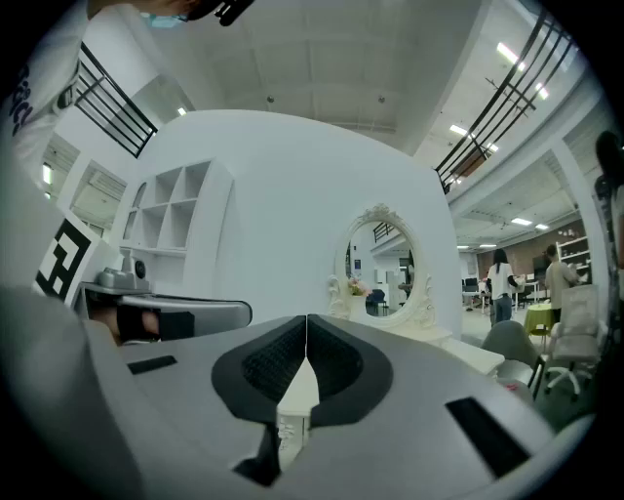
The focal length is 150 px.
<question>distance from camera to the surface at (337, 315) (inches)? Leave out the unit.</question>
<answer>28.6</answer>
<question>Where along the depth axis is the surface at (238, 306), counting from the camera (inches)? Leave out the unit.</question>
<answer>4.6</answer>
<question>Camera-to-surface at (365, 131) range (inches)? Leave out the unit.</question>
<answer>147.9</answer>
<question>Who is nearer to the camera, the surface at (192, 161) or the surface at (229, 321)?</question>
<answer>surface at (229, 321)</answer>
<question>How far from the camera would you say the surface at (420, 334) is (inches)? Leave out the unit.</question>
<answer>24.7</answer>
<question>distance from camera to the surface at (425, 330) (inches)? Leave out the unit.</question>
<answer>26.1</answer>
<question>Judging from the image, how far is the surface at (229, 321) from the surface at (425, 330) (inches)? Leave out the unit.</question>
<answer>39.9</answer>
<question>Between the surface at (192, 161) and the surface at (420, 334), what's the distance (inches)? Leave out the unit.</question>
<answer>86.7</answer>
